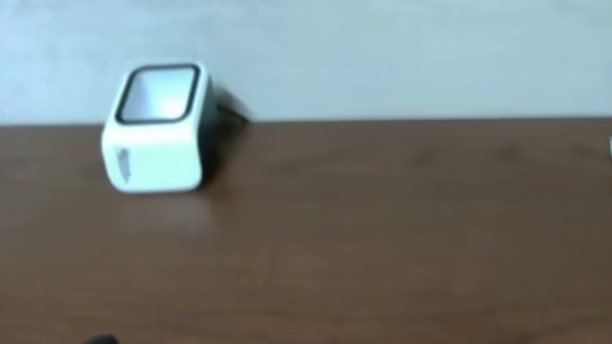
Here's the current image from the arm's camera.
1. What's the camera's distance to the spot at <432, 49>? Answer in a sentence.
The spot at <432, 49> is at a depth of 58.4 cm.
2. Next: the spot at <0, 263> or the spot at <211, 171>, which is closer to the camera? Answer in a sentence.
Measured from the camera, the closer of the spot at <0, 263> and the spot at <211, 171> is the spot at <0, 263>.
3. What's the camera depth reading for the spot at <565, 312>? Answer in a sentence.
The camera is separated from the spot at <565, 312> by 35.8 cm.
4. camera to the spot at <604, 90> distance pls
Answer in a sentence.
From the look of it, the spot at <604, 90> is 57.5 cm from the camera.
5. Depth estimate for the spot at <113, 140>, please. Answer in a sentence.
The camera's distance to the spot at <113, 140> comes out to 53.1 cm.
